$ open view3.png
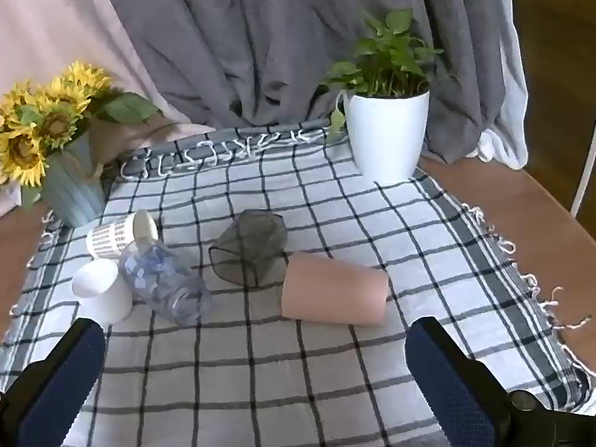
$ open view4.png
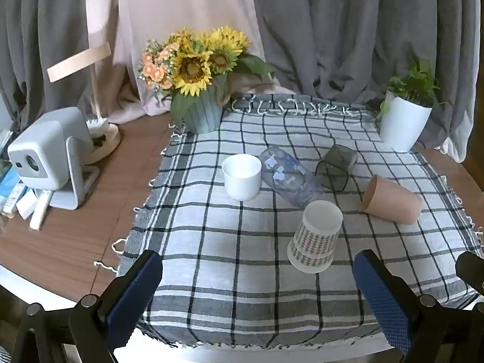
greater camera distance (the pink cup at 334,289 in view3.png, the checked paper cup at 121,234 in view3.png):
the checked paper cup
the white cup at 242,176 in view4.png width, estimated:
6.2 cm
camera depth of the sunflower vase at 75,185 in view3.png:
59.3 cm
